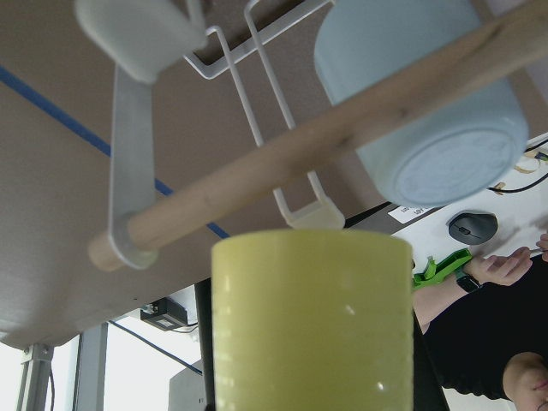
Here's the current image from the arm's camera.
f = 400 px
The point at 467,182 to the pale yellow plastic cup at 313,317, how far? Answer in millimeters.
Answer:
103mm.
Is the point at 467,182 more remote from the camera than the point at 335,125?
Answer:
Yep.
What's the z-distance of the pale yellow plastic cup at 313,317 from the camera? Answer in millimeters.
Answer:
88mm.
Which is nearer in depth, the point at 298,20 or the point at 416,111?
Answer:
The point at 416,111.
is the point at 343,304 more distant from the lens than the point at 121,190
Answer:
Nope.
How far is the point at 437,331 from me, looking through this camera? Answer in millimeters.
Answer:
1116mm.
